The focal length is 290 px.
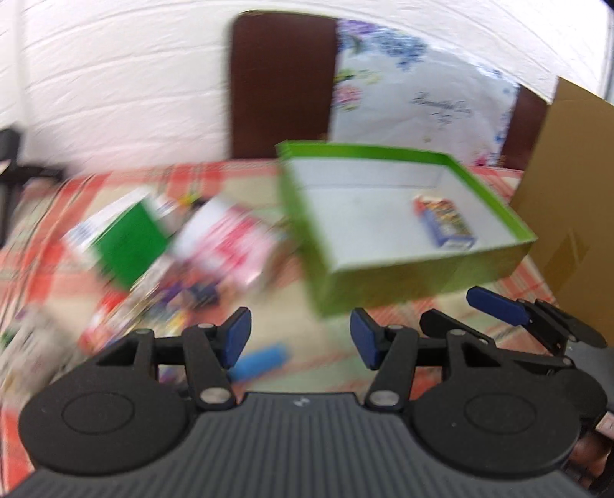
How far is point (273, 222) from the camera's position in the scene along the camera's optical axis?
33.4cm

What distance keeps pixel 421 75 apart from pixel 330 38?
179mm

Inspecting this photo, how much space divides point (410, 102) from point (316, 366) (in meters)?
0.46

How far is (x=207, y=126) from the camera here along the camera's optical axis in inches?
16.52

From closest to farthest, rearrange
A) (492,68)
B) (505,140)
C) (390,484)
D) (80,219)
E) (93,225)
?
(390,484) → (93,225) → (80,219) → (492,68) → (505,140)

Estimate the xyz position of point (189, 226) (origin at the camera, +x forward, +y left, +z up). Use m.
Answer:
(0.268, 0.109, 0.020)

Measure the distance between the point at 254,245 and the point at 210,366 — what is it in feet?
0.60

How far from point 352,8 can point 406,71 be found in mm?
144

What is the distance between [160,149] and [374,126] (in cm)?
37.1

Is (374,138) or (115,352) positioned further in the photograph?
(374,138)

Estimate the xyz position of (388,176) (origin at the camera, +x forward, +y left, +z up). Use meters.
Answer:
(0.397, -0.131, 0.105)

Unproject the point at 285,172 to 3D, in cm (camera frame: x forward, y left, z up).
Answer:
(31.4, 1.5, 8.4)

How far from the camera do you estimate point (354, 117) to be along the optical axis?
44.4 centimetres

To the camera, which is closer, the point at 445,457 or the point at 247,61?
the point at 445,457

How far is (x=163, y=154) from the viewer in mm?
429

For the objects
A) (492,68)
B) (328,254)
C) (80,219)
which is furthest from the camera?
(492,68)

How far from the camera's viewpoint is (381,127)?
1.534ft

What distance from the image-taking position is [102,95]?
325 millimetres

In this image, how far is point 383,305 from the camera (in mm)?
252

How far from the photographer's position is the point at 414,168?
0.40m

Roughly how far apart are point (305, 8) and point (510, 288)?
49.0cm

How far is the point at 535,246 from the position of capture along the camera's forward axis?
32.5 cm

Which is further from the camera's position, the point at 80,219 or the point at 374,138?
the point at 374,138
